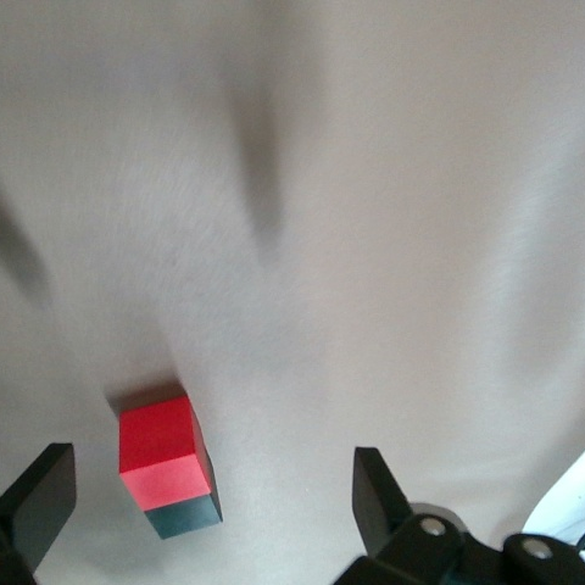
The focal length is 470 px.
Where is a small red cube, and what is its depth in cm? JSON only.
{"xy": [163, 462], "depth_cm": 19.8}
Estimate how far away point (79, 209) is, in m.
0.16
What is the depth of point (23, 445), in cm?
23.4
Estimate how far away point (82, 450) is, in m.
0.24
